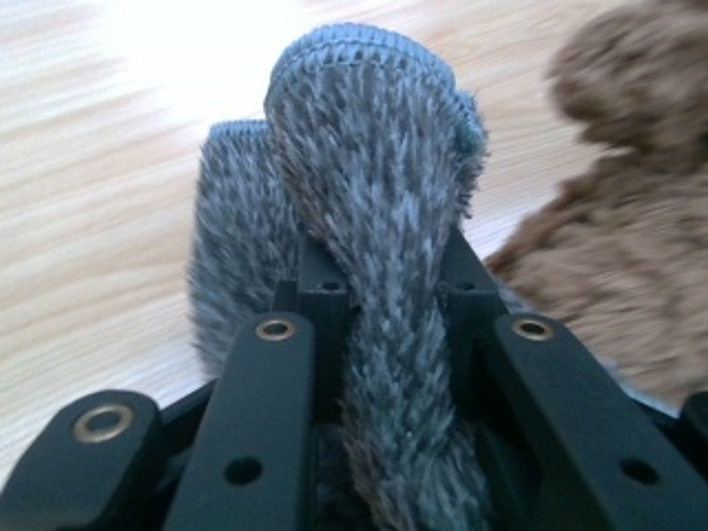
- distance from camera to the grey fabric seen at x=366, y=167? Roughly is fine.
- 9 centimetres
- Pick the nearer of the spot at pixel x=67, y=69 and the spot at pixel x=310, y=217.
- the spot at pixel x=310, y=217
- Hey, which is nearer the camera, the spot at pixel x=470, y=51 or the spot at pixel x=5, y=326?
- the spot at pixel x=5, y=326
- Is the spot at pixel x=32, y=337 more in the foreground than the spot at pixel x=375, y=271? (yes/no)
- no
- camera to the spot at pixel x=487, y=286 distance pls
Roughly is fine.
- 9 centimetres
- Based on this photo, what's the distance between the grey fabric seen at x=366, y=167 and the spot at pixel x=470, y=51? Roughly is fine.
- 24 centimetres
